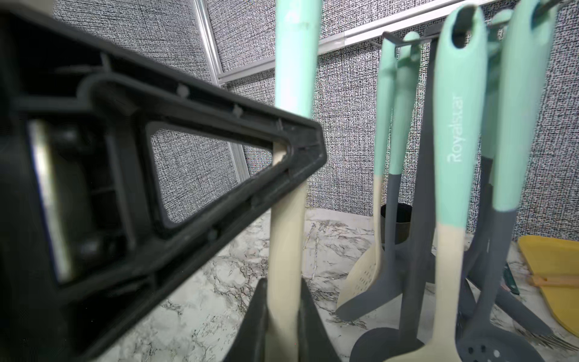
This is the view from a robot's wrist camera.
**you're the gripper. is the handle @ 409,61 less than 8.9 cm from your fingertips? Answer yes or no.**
no

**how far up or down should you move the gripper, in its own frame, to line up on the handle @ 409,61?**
9.2 cm up

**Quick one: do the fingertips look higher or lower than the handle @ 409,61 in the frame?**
lower

